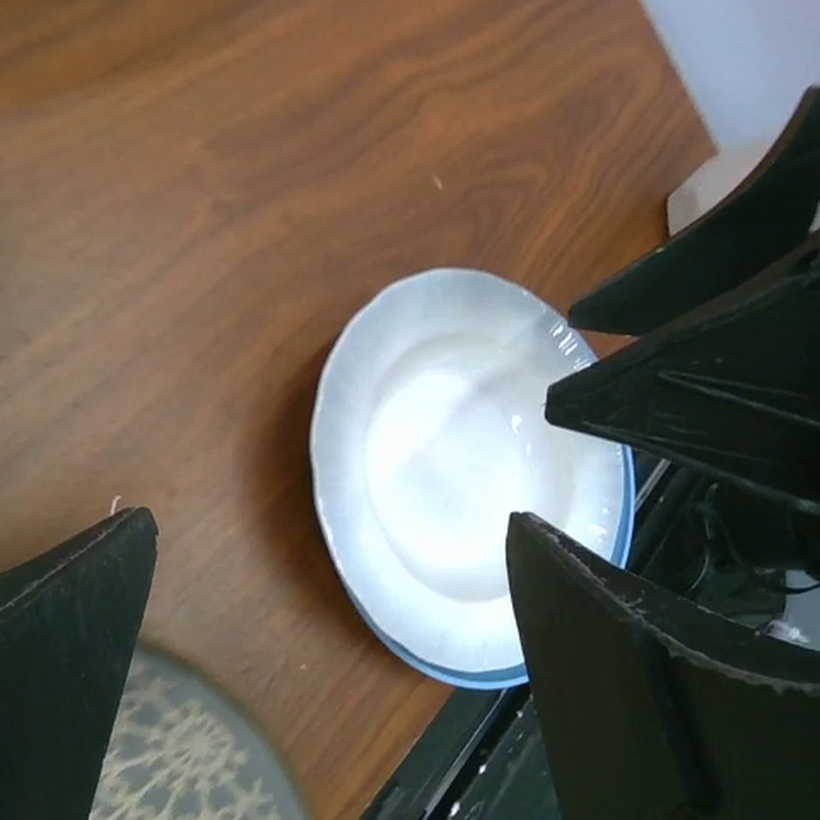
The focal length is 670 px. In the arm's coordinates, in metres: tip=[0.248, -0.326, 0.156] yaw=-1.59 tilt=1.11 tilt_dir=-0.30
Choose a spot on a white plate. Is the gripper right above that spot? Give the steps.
White plate: at (433, 443)
Spot straight below the gripper: (173, 534)
Error right in the image ≈ 0.119 m
Error up in the image ≈ 0.045 m
Image right, in the arm's axes = (cos(yaw), sin(yaw)) = (cos(-1.59), sin(-1.59)) = (-0.019, -1.000)
Image up, in the arm's axes = (-sin(yaw), cos(yaw)) = (1.000, -0.019)
Move = error right × image right + error up × image up = 0.119 × (-0.019, -1.000) + 0.045 × (1.000, -0.019) = (0.043, -0.120) m
Target = tip + move = (0.248, -0.326) + (0.043, -0.120) = (0.291, -0.446) m
Distance to move = √(0.043² + (-0.120)²) = 0.127 m
Lined up (within 0.02 m)? 0.127 ≥ 0.02, so no
